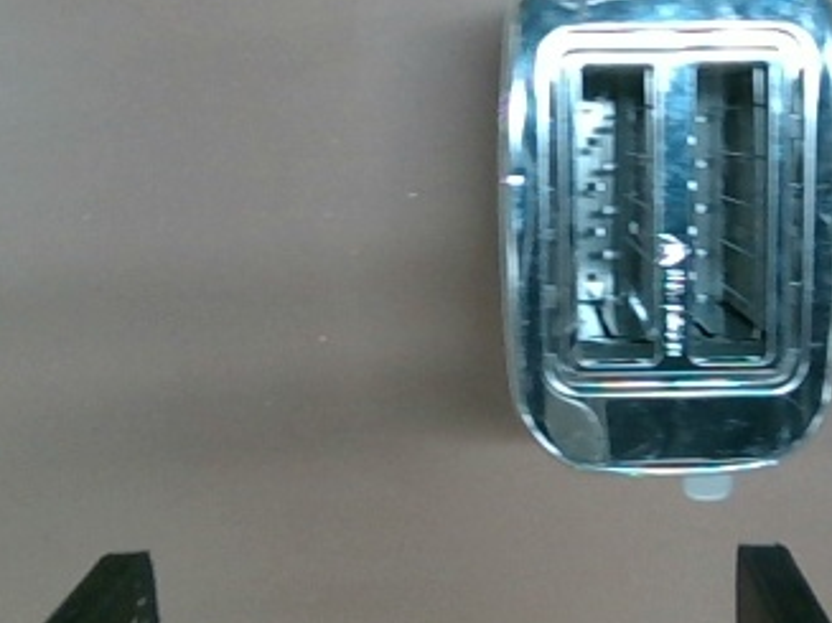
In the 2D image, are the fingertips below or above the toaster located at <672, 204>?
Below.
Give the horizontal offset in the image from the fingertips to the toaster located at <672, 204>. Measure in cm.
8.7 cm right.
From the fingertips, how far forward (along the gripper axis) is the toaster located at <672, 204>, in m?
0.292 m.
